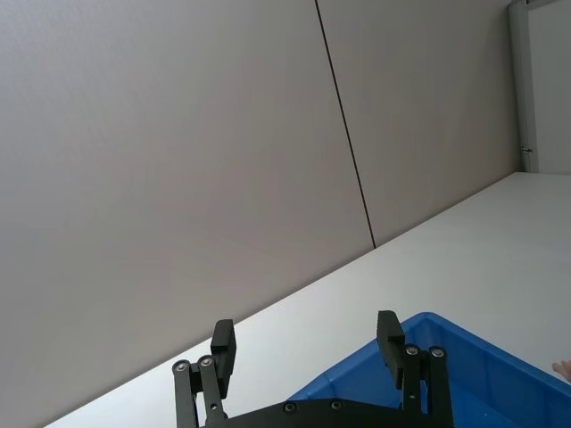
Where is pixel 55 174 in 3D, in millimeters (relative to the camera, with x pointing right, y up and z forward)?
(-276, 41, 416)

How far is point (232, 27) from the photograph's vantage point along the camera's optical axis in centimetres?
48.6

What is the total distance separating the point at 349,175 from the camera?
0.606 m

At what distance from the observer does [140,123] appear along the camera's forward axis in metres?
0.451

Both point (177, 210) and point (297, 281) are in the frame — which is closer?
point (177, 210)

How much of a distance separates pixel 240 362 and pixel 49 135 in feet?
1.192

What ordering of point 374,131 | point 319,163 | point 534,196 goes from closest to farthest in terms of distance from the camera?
point 319,163
point 374,131
point 534,196

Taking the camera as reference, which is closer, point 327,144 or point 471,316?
point 471,316

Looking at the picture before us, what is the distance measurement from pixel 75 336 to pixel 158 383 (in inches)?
4.81

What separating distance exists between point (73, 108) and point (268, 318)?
0.383 meters

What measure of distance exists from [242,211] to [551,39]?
0.637 meters

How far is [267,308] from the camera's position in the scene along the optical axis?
55.6 cm

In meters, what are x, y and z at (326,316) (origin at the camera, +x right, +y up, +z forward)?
(0.056, -0.154, 0.500)

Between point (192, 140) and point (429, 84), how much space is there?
1.465 feet

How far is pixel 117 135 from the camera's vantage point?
0.441 m

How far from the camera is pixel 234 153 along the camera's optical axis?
51.1 centimetres

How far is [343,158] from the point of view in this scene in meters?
0.595

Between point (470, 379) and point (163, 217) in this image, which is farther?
point (163, 217)

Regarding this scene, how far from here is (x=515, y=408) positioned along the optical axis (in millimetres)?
281

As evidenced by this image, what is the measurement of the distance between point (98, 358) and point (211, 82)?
401 mm

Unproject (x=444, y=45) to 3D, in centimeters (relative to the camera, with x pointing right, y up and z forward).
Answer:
(29.1, 30.2, 64.2)

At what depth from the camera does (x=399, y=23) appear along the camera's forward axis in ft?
1.955

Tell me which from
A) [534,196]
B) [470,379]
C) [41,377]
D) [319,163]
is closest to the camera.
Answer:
[470,379]
